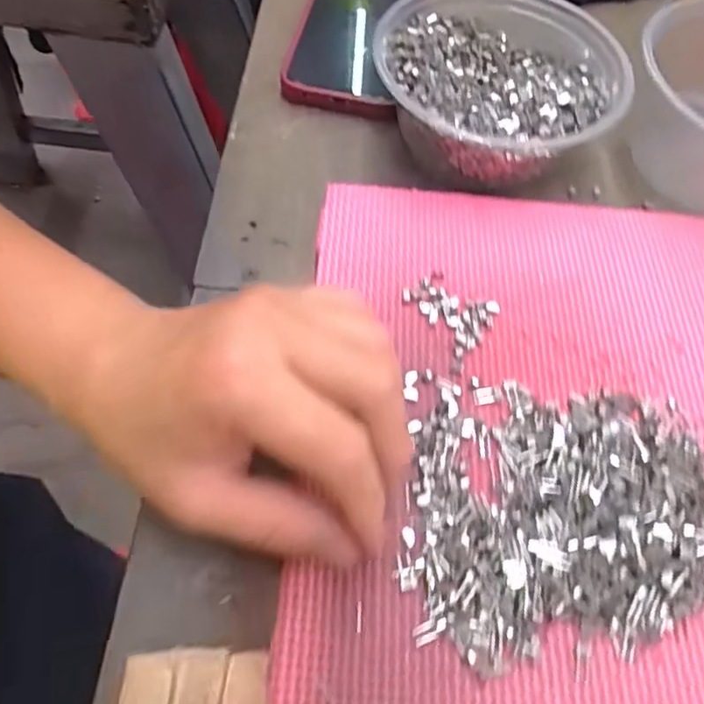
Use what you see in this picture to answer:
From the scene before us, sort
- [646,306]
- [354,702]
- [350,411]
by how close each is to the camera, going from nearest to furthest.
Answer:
[350,411], [354,702], [646,306]

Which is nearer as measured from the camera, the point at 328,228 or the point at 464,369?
the point at 464,369

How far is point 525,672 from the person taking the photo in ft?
0.722

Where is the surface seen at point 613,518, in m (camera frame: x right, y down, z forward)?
(0.100, 0.063, 0.235)

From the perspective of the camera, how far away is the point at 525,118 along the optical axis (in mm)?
309

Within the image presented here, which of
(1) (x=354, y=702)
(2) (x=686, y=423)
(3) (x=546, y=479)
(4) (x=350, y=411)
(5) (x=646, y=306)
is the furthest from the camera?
(5) (x=646, y=306)

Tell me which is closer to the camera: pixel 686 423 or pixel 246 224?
pixel 686 423

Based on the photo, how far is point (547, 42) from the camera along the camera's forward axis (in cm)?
34.2

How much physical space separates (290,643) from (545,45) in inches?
13.40

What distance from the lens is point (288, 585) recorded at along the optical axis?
0.229 meters

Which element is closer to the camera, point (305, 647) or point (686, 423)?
point (305, 647)

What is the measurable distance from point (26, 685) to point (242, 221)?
0.321 meters

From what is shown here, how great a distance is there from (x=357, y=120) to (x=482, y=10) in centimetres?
9.7

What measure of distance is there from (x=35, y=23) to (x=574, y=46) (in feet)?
1.558

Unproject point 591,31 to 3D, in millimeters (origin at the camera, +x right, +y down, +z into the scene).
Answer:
(139, -187, 331)

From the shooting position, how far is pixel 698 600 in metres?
0.232

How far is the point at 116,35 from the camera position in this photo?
1.724 feet

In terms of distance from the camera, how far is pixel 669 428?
26.2 cm

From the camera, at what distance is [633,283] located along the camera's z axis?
11.93 inches

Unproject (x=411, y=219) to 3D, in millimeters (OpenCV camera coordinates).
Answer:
(31, -71, 313)

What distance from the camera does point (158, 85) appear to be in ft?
1.862

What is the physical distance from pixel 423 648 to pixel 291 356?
0.119 m
